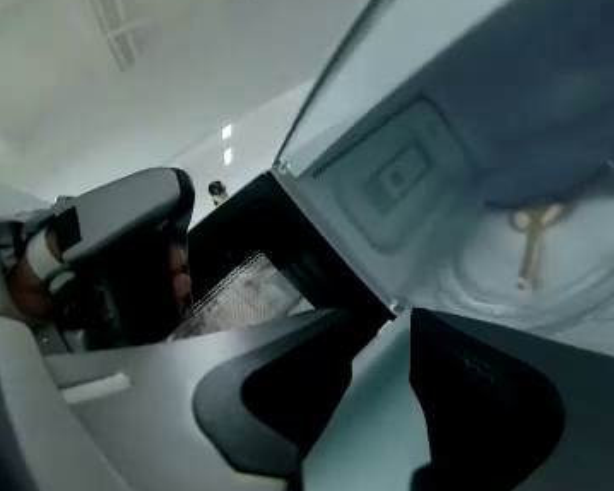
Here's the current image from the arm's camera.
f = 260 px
Pick the nearer of the turntable plate at pixel column 606, row 269 and the point at column 455, row 177. Format: JSON
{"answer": "turntable plate at pixel column 606, row 269"}

Compute the depth of the point at column 378, row 91 in camera coordinates. (Unit: metres) Format: JSON
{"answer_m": 0.095}

distance camera the point at column 455, row 245
(Unit: metres) Format: JSON
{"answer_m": 0.266}

Which is the more faraway one, the point at column 454, row 96 or the point at column 531, row 283? Format: JSON
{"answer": "point at column 454, row 96"}

What's the depth of the point at column 544, row 149 in this frame in metres? Format: JSON
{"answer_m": 0.219}

Looking at this photo, what's the depth of the point at column 272, row 173 in metres? Format: JSON
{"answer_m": 0.277}

Give the 3D distance separating the turntable plate at pixel column 606, row 269 and the point at column 455, row 177. (Unit: metres) Format: JSON
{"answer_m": 0.277}

Calculate the distance from the point at column 272, row 173 to the point at column 454, row 96. (Unit: metres) Format: JSON
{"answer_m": 0.280}

